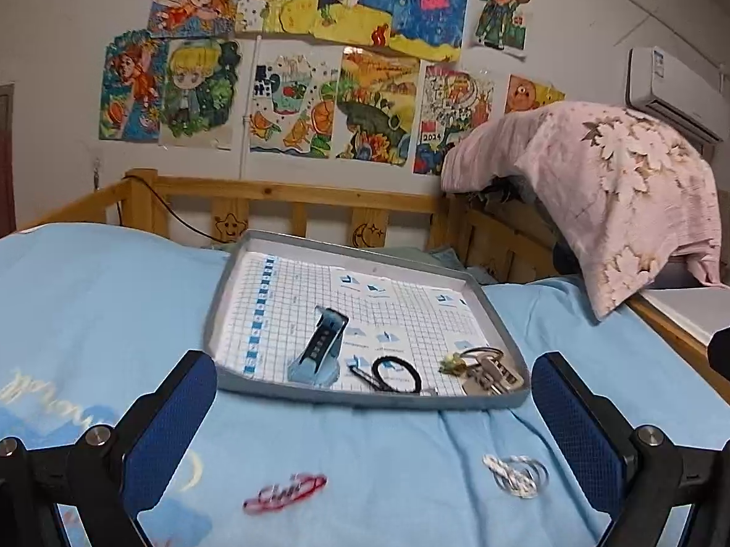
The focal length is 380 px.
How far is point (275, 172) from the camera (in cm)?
115.8
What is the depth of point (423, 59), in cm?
111.7
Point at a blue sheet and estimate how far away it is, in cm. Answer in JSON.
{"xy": [71, 310], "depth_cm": 28.1}
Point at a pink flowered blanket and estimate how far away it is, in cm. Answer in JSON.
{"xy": [615, 187], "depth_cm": 54.2}
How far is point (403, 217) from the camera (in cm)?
125.4
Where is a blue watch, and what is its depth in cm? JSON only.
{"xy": [322, 347], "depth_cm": 32.8}
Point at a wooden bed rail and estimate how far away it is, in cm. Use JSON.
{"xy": [294, 193], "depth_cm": 114.5}
